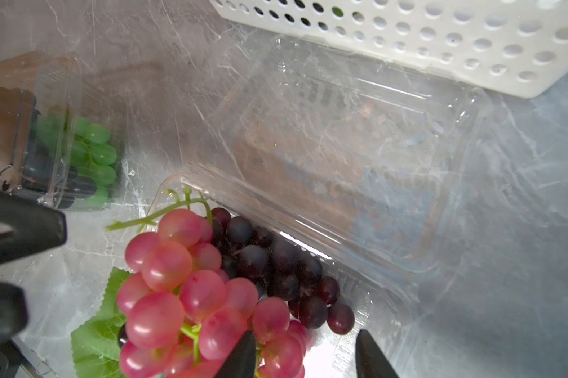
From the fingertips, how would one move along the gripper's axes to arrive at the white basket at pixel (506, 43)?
You'd move 108mm to the right, 103mm up and 92mm forward.

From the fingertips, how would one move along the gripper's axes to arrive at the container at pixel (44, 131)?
You'd move 209mm to the left, 51mm up and 132mm forward.

